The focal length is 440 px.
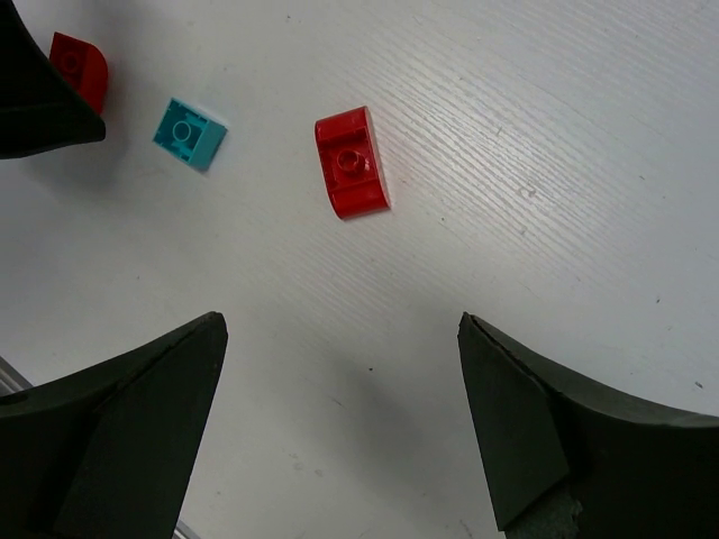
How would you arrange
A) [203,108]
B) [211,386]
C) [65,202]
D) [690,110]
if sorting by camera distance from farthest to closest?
[65,202] → [203,108] → [690,110] → [211,386]

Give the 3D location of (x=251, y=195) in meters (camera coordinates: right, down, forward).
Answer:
(-0.073, -0.054, 0.294)

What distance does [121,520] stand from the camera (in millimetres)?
88

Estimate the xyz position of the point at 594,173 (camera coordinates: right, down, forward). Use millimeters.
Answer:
(132, -58, 245)

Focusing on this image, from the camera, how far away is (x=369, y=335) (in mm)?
283

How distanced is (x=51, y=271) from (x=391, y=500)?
12.06 inches

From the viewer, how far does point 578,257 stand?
250 mm

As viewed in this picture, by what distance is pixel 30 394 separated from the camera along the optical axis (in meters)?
0.081

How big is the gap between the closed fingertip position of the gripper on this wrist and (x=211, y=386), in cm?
4.6

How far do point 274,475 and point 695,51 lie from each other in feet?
1.177

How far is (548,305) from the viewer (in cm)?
25.6

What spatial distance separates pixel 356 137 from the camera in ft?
0.834

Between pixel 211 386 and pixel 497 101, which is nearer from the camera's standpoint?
pixel 211 386

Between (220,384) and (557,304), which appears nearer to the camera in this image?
(557,304)

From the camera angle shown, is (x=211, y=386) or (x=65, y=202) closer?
(x=211, y=386)

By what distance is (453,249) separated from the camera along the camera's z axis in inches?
10.49

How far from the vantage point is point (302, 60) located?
0.914ft

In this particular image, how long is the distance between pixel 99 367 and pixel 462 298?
21.0 centimetres

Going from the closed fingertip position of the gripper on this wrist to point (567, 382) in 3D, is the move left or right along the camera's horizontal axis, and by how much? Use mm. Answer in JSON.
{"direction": "right", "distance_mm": 49}

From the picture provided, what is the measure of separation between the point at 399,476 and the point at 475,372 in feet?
0.603

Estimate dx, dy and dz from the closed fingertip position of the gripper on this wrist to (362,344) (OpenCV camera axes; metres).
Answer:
(0.008, 0.027, 0.135)

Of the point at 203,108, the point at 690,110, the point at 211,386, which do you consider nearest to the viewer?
the point at 211,386

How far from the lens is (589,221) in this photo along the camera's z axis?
0.812 feet

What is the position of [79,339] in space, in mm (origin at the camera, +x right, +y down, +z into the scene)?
(-218, 49, 338)

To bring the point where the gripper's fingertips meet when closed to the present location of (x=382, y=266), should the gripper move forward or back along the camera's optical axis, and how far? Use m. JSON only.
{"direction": "forward", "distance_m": 0.128}

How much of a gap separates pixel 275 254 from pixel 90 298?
6.20 inches

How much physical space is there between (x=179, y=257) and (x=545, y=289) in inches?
9.59
